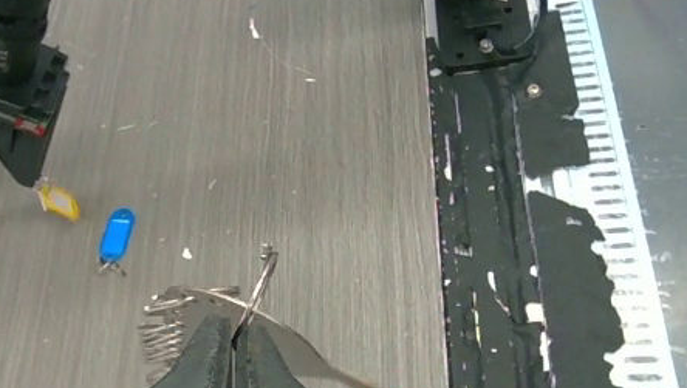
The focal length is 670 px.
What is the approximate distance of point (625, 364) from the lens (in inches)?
16.57

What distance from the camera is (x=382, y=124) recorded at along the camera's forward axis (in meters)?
0.547

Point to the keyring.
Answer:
(116, 237)

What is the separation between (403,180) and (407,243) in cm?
5.3

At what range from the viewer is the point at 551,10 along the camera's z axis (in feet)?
1.885

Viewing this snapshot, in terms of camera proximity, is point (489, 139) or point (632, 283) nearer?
point (632, 283)

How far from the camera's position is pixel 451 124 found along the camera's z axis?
21.11 inches

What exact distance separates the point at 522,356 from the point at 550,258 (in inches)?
2.75

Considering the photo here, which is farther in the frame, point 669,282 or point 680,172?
point 680,172

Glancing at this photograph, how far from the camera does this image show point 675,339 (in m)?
0.425

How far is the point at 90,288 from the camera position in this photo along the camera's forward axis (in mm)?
510

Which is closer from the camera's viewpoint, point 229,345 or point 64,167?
point 229,345

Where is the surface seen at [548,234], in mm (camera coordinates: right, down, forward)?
(135, 28, 473)

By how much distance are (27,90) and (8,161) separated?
0.075 metres

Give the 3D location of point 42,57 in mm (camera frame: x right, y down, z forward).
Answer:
(-210, -96, 450)

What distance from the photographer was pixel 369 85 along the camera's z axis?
56.9 cm

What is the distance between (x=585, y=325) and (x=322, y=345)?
0.166 meters

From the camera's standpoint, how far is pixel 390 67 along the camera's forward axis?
57.6 cm
